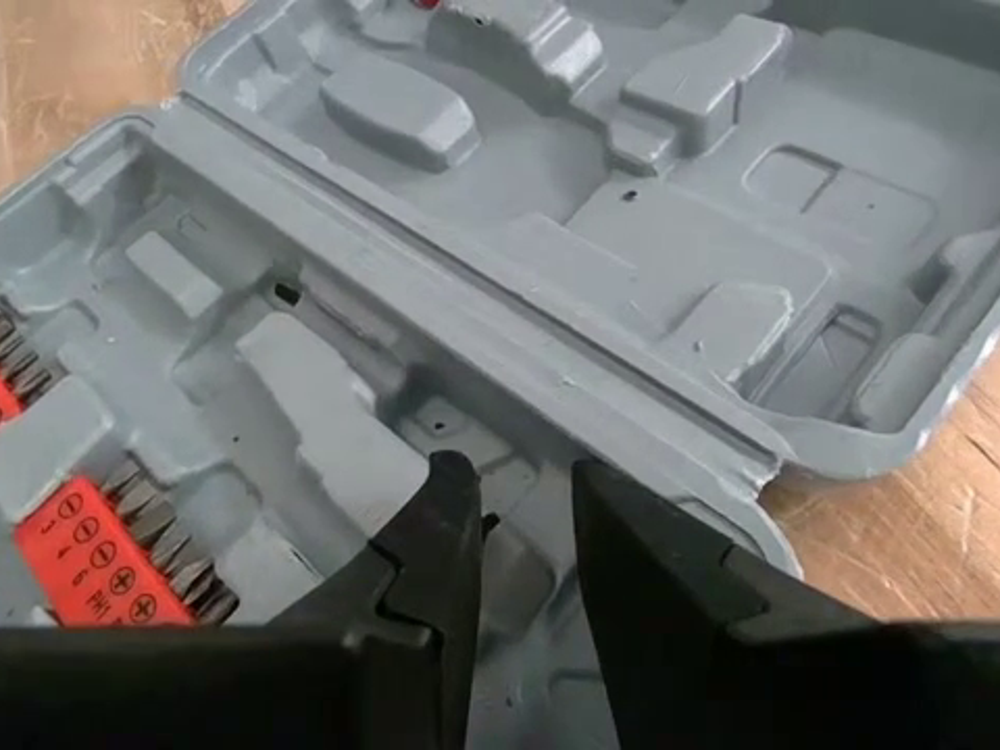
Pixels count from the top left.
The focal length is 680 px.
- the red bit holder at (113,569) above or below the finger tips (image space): Below.
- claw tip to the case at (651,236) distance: 65 millimetres.
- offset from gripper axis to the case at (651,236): 27 millimetres right, then 33 millimetres up.
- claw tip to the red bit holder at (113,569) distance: 84 millimetres.
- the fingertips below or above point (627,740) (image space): Above.
